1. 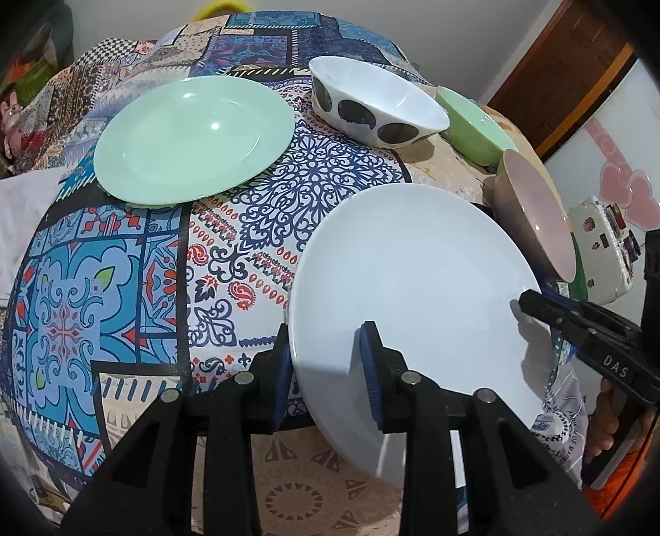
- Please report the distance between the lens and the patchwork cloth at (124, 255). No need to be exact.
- About 125 mm
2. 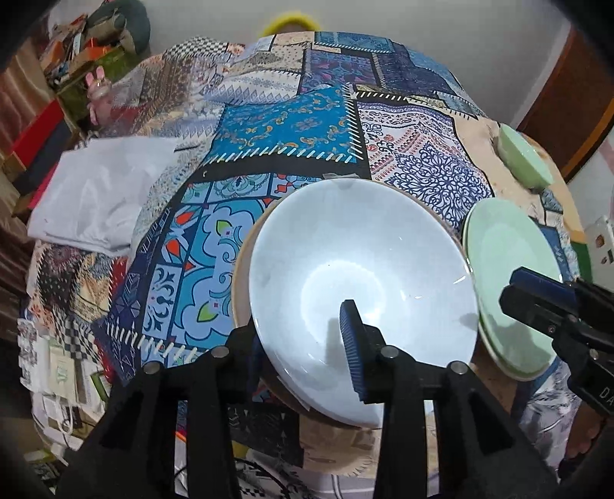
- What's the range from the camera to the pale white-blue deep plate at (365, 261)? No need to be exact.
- About 159 mm
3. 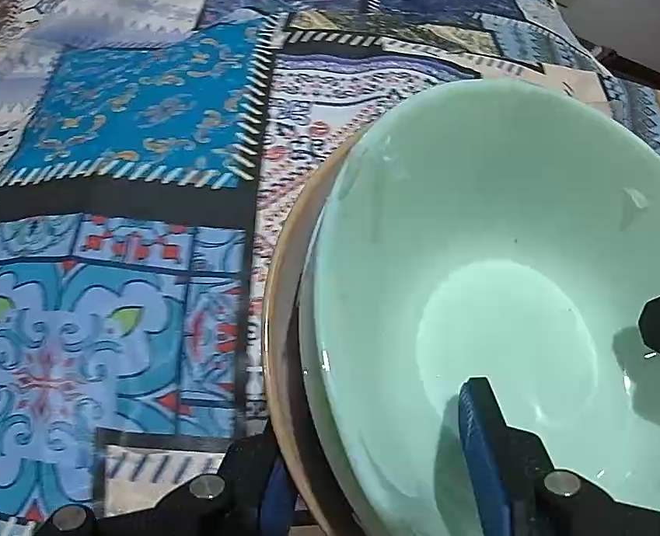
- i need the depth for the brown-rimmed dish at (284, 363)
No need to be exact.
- About 96 mm
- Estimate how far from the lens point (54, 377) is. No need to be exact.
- About 194 mm
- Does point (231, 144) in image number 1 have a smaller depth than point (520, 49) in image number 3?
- Yes
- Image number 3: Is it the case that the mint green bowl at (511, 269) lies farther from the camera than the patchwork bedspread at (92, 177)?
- No
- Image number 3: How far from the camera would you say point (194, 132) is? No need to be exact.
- About 288 mm
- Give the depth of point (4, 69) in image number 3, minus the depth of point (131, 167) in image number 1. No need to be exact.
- 242 mm
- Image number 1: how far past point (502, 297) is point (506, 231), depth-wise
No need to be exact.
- About 36 mm
